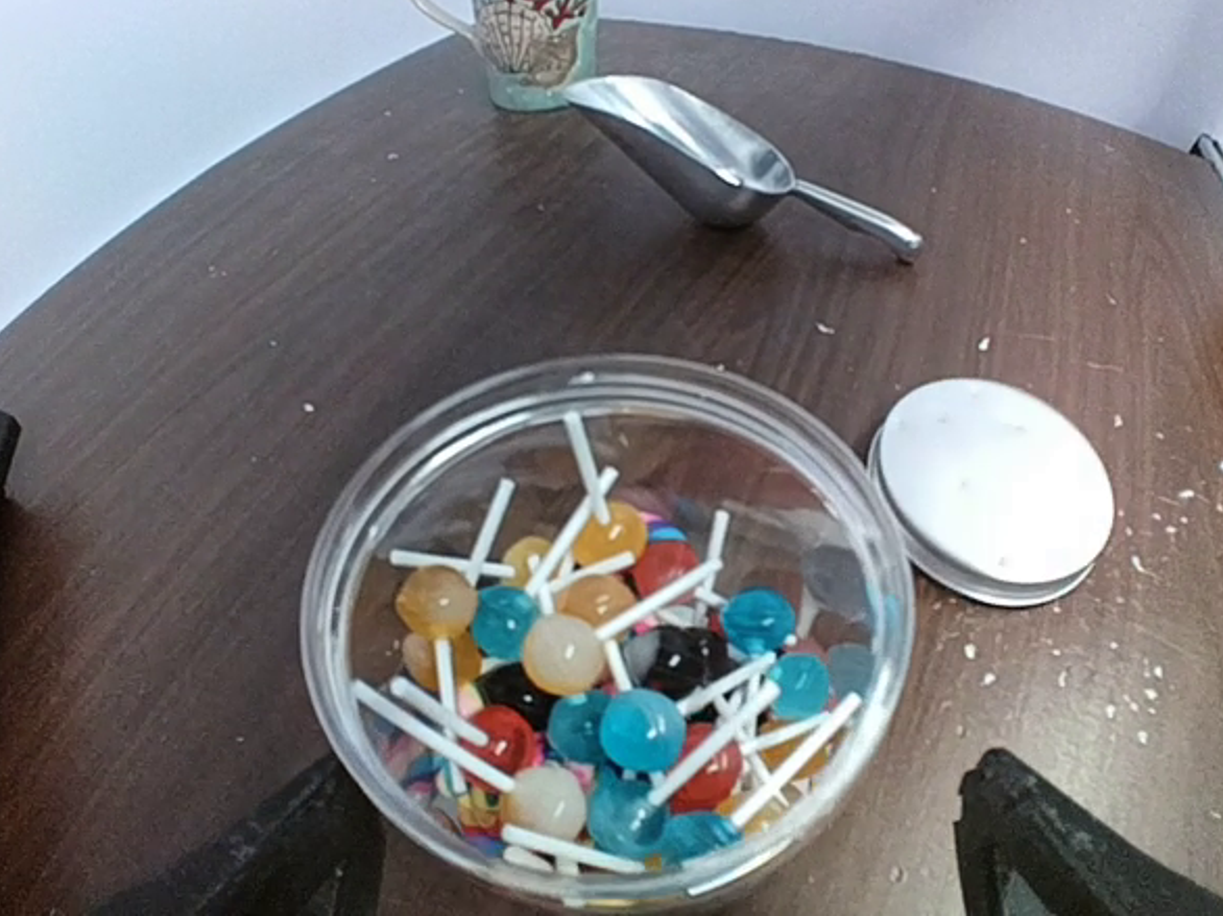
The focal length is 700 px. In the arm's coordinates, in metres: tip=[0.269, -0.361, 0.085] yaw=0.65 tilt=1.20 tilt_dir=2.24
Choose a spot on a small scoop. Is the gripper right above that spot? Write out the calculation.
Small scoop: pixel (716, 165)
Spot straight below the gripper: (673, 816)
Error right in the picture ~ 0.017 m
Error up in the picture ~ 0.261 m
Picture right, in the arm's axes = (cos(yaw), sin(yaw)) = (cos(0.65), sin(0.65)) = (0.796, 0.605)
Picture up, in the arm's axes = (-sin(yaw), cos(yaw)) = (-0.605, 0.796)
Move = error right * picture right + error up * picture up = 0.017 * (0.796, 0.605) + 0.261 * (-0.605, 0.796) = (-0.144, 0.218) m
Target = tip + move = (0.269, -0.361) + (-0.144, 0.218) = (0.125, -0.143) m
Length of the move = sqrt((-0.144)**2 + 0.218**2) = 0.261 m
Lined up (within 0.02 m)? 0.261 >= 0.02, so no
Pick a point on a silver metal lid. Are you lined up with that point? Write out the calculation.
Silver metal lid: pixel (1000, 493)
Spot straight below the gripper: (673, 816)
Error right in the picture ~ 0.102 m
Error up in the picture ~ 0.105 m
Picture right, in the arm's axes = (cos(yaw), sin(yaw)) = (cos(0.65), sin(0.65)) = (0.796, 0.605)
Picture up, in the arm's axes = (-sin(yaw), cos(yaw)) = (-0.605, 0.796)
Move = error right * picture right + error up * picture up = 0.102 * (0.796, 0.605) + 0.105 * (-0.605, 0.796) = (0.018, 0.145) m
Target = tip + move = (0.269, -0.361) + (0.018, 0.145) = (0.287, -0.216) m
Length of the move = sqrt(0.018**2 + 0.145**2) = 0.146 m
Lined up (within 0.02 m)? 0.146 >= 0.02, so no
